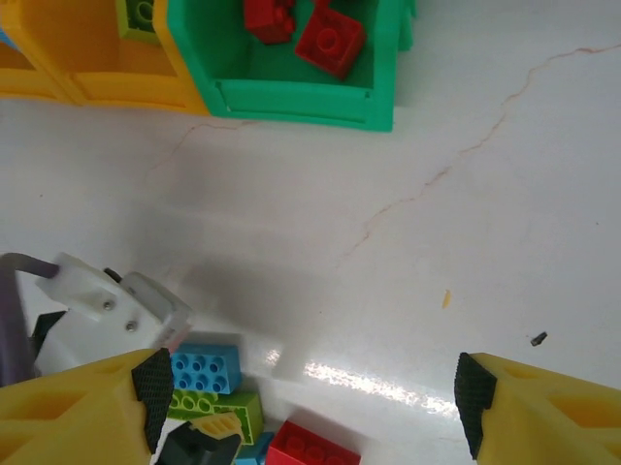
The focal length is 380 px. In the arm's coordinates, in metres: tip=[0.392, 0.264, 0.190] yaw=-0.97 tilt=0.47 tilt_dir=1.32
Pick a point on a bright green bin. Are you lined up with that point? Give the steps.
Bright green bin: pixel (255, 91)
Spot straight below the gripper: (395, 254)
Error right in the picture ≈ -0.079 m
Error up in the picture ≈ 0.102 m
Picture right, in the arm's axes = (cos(yaw), sin(yaw)) = (cos(-0.97), sin(-0.97)) = (0.565, -0.825)
Picture up, in the arm's axes = (-sin(yaw), cos(yaw)) = (0.825, 0.565)
Move = error right · picture right + error up · picture up = -0.079 · (0.565, -0.825) + 0.102 · (0.825, 0.565) = (0.040, 0.123) m
New position = tip + move = (0.392, 0.264) + (0.040, 0.123) = (0.432, 0.387) m
Distance to move = √(0.040² + 0.123²) = 0.129 m
Lined up (within 0.02 m)? 0.129 ≥ 0.02, so no
